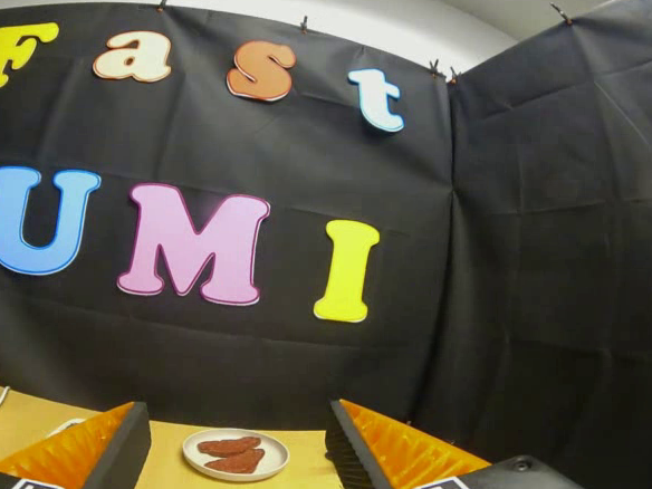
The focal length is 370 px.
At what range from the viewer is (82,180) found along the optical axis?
73.2 centimetres

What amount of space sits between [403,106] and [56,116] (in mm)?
1057

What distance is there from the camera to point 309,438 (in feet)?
2.261

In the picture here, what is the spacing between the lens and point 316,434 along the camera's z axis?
0.713 m

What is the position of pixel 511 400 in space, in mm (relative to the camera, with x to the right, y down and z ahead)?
(481, 417, 739)

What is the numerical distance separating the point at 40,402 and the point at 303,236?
791 mm

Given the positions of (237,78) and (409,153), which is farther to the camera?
(409,153)

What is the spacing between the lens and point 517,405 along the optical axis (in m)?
0.718

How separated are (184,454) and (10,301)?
60.6 cm

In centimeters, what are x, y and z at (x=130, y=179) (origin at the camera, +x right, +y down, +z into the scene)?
(-46.3, -18.7, 77.8)

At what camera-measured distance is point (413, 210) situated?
1.049 metres

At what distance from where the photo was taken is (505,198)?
949mm

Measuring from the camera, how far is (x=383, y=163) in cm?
104.3

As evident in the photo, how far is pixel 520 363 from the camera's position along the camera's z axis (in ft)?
2.503

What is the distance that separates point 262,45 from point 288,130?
384 millimetres

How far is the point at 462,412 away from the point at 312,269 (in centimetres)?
61.2

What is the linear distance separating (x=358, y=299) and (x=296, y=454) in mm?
471

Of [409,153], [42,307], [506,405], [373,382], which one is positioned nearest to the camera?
[42,307]

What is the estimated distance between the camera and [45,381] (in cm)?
63.0

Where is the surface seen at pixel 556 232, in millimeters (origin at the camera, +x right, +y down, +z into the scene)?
(581, -38, 779)

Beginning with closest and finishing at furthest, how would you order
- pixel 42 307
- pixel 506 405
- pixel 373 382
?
pixel 42 307 → pixel 506 405 → pixel 373 382

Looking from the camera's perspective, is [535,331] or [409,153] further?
[409,153]

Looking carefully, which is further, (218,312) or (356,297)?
(356,297)
